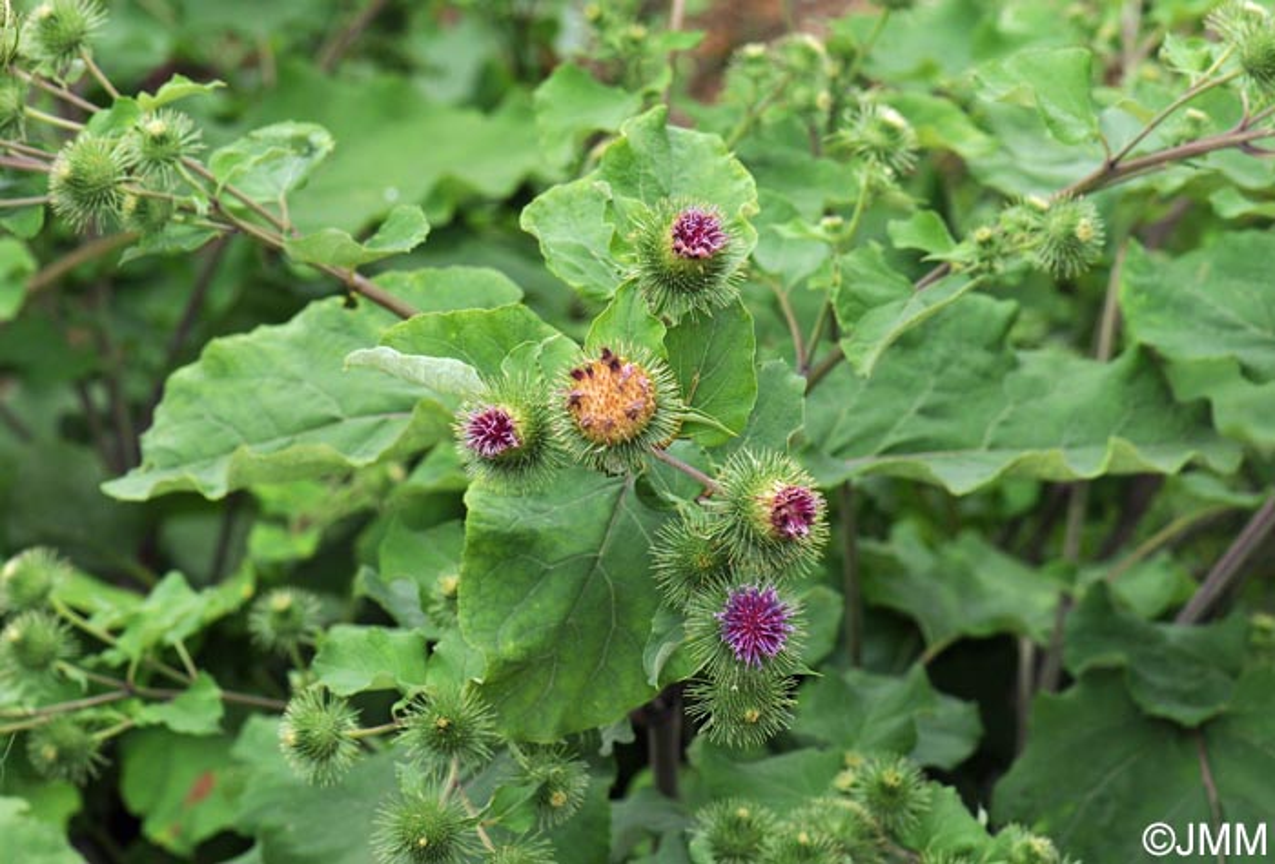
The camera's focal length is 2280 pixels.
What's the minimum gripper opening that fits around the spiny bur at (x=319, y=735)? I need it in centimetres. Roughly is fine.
Close to 3 centimetres.

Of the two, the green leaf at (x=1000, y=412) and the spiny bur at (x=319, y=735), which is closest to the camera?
Pretty sure it's the spiny bur.

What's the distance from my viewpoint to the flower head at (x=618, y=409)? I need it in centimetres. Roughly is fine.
About 61 centimetres from the camera.

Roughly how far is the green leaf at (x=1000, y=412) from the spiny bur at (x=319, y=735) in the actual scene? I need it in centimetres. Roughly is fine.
I'd say 30 centimetres.

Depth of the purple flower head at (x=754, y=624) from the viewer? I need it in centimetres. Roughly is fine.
Around 62 centimetres.

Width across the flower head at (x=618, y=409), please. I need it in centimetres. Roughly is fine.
Looks like 3 centimetres.

